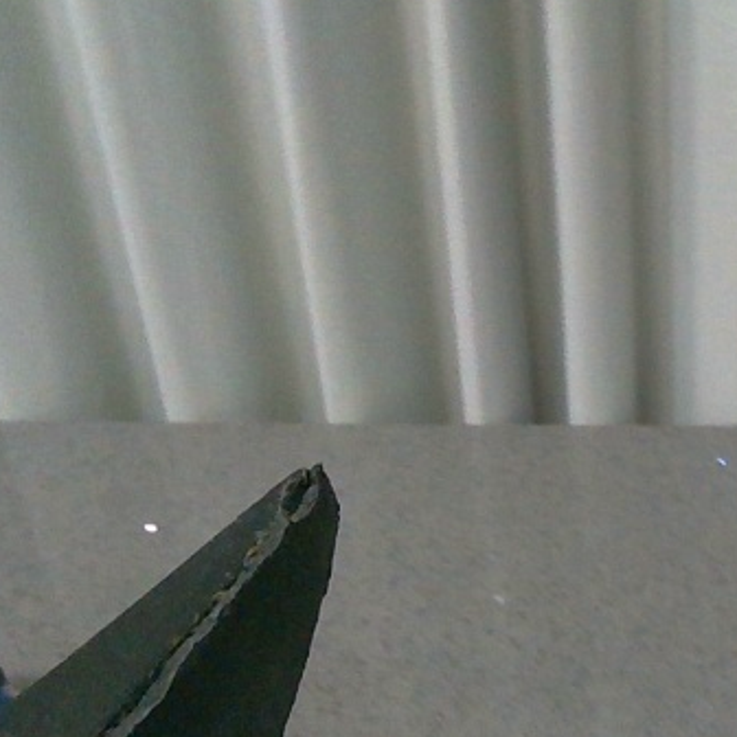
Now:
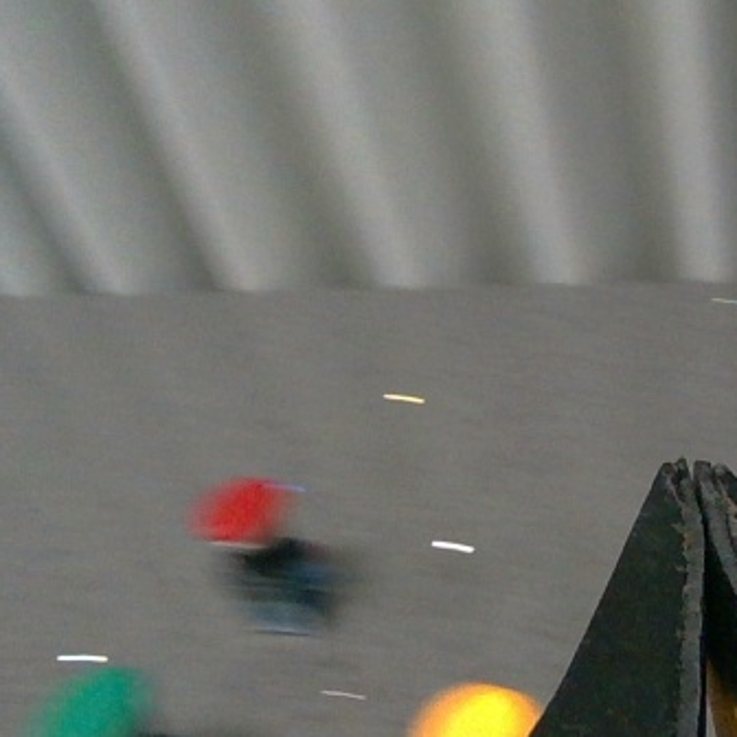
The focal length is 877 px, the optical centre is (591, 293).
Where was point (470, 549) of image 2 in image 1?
hidden
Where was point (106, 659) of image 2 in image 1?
out of view
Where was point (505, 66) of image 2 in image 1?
[290, 210]
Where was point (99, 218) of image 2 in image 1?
out of view
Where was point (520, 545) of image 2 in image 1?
hidden
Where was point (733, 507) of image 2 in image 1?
on the gripper
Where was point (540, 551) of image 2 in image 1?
hidden
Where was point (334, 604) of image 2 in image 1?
hidden
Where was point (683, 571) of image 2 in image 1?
on the gripper
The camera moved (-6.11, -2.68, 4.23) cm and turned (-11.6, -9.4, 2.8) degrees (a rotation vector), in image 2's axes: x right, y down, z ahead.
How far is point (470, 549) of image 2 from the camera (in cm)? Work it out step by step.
Match in image 1: hidden, so can't triangulate
Estimated depth ≈ 45.6 cm
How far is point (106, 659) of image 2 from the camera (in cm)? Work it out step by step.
Match in image 1: out of view, so can't triangulate
Estimated depth ≈ 43.2 cm
